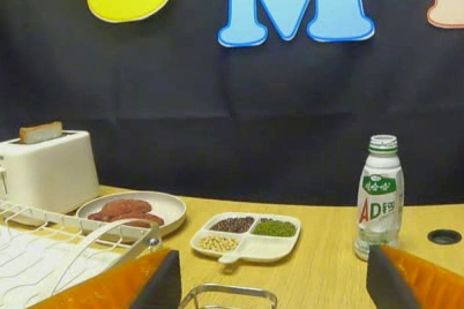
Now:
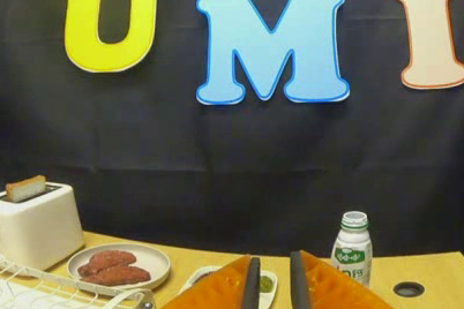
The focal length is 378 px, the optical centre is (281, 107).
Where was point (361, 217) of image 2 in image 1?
[390, 139]
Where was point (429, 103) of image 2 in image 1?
[457, 43]
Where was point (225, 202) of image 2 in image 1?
[249, 150]
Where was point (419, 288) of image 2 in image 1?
[456, 236]
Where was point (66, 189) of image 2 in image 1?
[82, 134]
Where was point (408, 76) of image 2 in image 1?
[433, 15]
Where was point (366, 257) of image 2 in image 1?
[397, 189]
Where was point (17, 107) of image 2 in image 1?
[39, 64]
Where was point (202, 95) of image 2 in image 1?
[224, 37]
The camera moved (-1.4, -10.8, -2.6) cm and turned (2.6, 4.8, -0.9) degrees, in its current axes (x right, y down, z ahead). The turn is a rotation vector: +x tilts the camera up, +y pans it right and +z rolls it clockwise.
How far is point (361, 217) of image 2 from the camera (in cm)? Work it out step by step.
Same point in image 1: (390, 139)
Lens distortion: too large to triangulate
Estimated depth ≈ 49.5 cm
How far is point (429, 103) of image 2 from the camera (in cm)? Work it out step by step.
Same point in image 1: (457, 43)
Lens distortion: too large to triangulate
Estimated depth ≈ 81.3 cm
